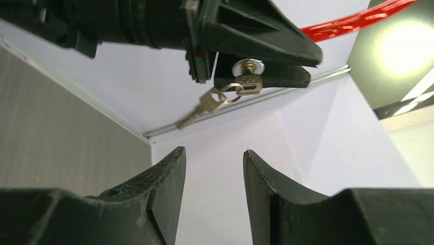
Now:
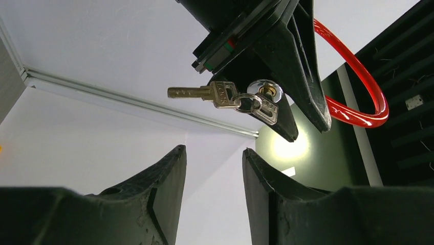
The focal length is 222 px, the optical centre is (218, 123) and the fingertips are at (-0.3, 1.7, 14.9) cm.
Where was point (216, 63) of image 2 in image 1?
[204, 73]
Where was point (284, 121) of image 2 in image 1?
[288, 75]
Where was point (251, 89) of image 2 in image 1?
[236, 74]
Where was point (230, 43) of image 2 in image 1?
[197, 56]
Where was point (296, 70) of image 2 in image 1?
[246, 41]
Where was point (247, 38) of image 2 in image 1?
[201, 47]
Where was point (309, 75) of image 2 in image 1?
[273, 28]
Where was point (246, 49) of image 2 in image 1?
[208, 53]
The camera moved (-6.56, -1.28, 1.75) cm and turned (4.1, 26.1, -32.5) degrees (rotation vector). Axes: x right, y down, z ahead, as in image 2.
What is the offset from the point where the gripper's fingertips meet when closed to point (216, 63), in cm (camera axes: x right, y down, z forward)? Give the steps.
In image 1: (204, 73)
Lens distortion: small
Without the rotation = (204, 73) rotated by (-4.1, -26.1, 32.5) degrees = (128, 55)
Parallax in x = 128 - 216 = -88 px
Pixels from centre = 128 - 218 = -90 px
Depth = (focal length * move right - pixels from centre * move ahead) / parallax = (222 * (-6.56) - (-90) * 1.75) / (-88) = (-1456.32 - (-157.5)) / (-88) = -1298.82 / (-88) = 14.8 cm
Right of the camera = (x - centre x) * depth / focal length = (216 - 218) * 14.8 / 222 = -0.1 cm
Down from the camera = (y - centre y) * depth / focal length = (63 - 123) * 14.8 / 222 = -4.0 cm
From the fingertips = (right, down, depth) - fingertips = (-0.1, -4.0, 14.8) - (-0.3, 1.7, 14.9) = (0.2, -5.7, -0.1) cm
Would the fingertips close on that exact spot? no
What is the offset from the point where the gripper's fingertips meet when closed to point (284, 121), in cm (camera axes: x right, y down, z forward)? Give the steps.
In image 1: (288, 75)
Lens distortion: small
Without the rotation = (288, 75) rotated by (-4.1, -26.1, 32.5) degrees = (199, 108)
Parallax in x = 199 - 284 = -85 px
Pixels from centre = 199 - 218 = -19 px
Depth = (focal length * move right - pixels from centre * move ahead) / parallax = (222 * (-6.56) - (-19) * 1.75) / (-85) = (-1456.32 - (-33.25)) / (-85) = -1423.07 / (-85) = 16.7 cm
Right of the camera = (x - centre x) * depth / focal length = (284 - 218) * 16.7 / 222 = 5.0 cm
Down from the camera = (y - centre y) * depth / focal length = (121 - 123) * 16.7 / 222 = -0.2 cm
From the fingertips = (right, down, depth) - fingertips = (5.0, -0.2, 16.7) - (-0.3, 1.7, 14.9) = (5.3, -1.9, 1.8) cm
Would the fingertips close on that exact spot? no
